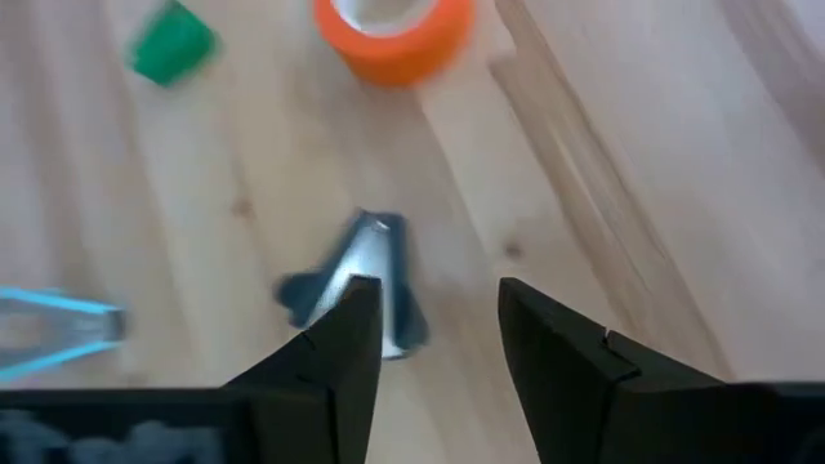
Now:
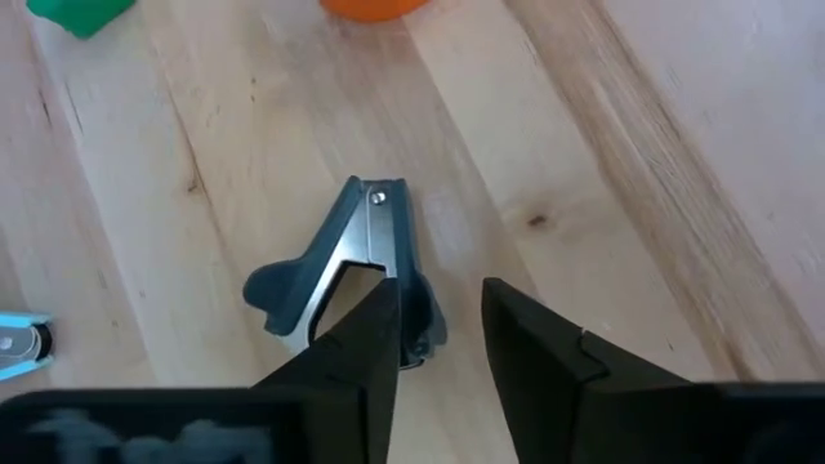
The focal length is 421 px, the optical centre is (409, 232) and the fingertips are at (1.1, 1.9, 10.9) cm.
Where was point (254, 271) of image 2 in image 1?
[279, 277]
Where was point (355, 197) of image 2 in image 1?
[358, 224]
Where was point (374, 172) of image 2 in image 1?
[381, 205]
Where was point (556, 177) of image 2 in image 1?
[529, 217]
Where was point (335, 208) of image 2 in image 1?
[344, 232]
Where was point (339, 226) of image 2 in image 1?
[345, 246]
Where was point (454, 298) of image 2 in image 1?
[439, 308]
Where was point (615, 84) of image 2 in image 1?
[577, 145]
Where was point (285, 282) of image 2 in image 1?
[306, 287]
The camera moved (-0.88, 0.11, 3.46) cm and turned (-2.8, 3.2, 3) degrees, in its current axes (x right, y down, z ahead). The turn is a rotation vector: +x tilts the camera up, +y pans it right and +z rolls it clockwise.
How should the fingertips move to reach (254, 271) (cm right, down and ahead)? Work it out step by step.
In image 1: (279, 277)
Lens distortion: small
Without the rotation = (279, 277) rotated by (2.8, -3.2, -3) degrees = (255, 264)
Parallax in y = 264 - 271 = -7 px, too small to triangulate
Depth ≈ 13.6 cm
Right of the camera = (x - centre x) * depth / focal length = (254 - 409) * 13.6 / 421 = -5.0 cm
Down from the camera = (y - centre y) * depth / focal length = (271 - 232) * 13.6 / 421 = 1.3 cm
From the fingertips = (right, down, depth) - fingertips = (-5.0, 1.3, 13.6) - (1.1, 1.9, 10.9) = (-6.1, -0.6, 2.7) cm
Would the fingertips close on that exact spot? no
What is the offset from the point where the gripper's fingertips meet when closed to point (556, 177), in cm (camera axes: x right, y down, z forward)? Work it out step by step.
In image 1: (529, 217)
Lens distortion: small
Without the rotation = (529, 217) rotated by (2.8, -3.2, -3) degrees = (503, 191)
Parallax in x = 503 - 556 = -53 px
Pixels from centre = 503 - 409 = 94 px
Depth = (focal length * move right - pixels from centre * move ahead) / parallax = (421 * (-0.88) - 94 * 3.46) / (-53) = (-370.48 - 325.24) / (-53) = -695.72 / (-53) = 13.1 cm
Right of the camera = (x - centre x) * depth / focal length = (556 - 409) * 13.1 / 421 = 4.6 cm
Down from the camera = (y - centre y) * depth / focal length = (177 - 232) * 13.1 / 421 = -1.7 cm
From the fingertips = (right, down, depth) - fingertips = (4.6, -1.7, 13.1) - (1.1, 1.9, 10.9) = (3.5, -3.6, 2.2) cm
Would the fingertips close on that exact spot? no
